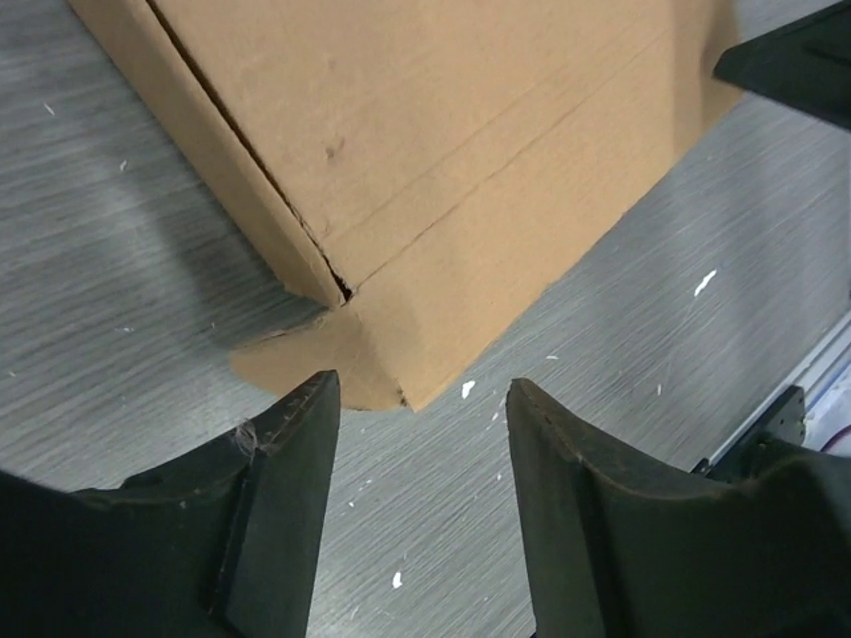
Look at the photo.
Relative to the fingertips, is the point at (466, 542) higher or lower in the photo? lower
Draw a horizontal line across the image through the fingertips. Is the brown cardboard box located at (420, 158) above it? yep
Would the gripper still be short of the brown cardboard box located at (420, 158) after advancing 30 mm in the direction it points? yep
